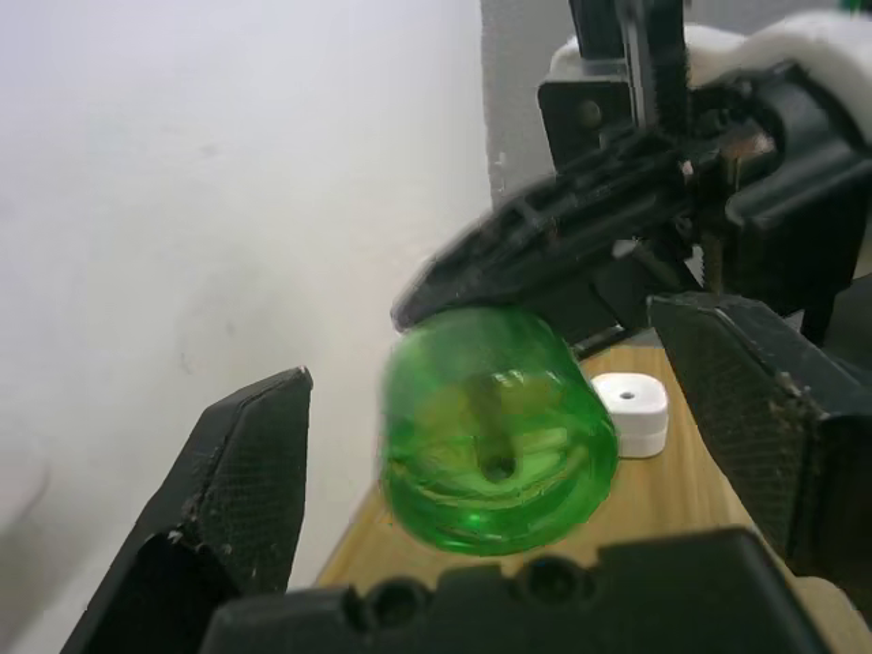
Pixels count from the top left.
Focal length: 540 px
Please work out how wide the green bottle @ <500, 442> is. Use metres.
0.043m
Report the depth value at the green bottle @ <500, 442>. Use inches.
4.0in
